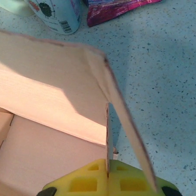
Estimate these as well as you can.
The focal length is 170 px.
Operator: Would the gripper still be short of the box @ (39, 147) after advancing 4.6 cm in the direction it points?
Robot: Yes
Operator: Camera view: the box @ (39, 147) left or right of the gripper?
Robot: left
